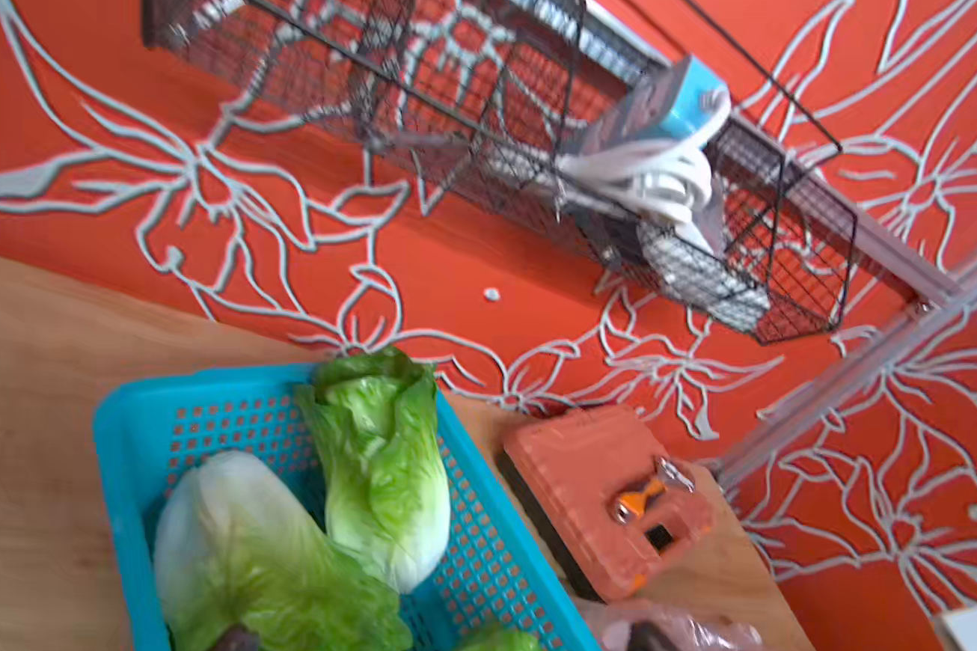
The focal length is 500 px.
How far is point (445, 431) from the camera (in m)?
0.432
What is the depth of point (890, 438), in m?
0.711
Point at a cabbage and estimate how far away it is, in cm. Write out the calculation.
Position in the image: (369, 399)
Edge pixels: (327, 486), (442, 459)
Span in pixels = √((442 - 327)² + (486 - 459)²) = 118 px
Real span ≈ 8.3 cm
Depth = focal length · real span / span in pixels = 500 · 8.3 / 118 = 35.2 cm
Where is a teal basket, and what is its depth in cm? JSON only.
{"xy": [170, 421], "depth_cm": 33.2}
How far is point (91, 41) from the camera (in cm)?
35.5
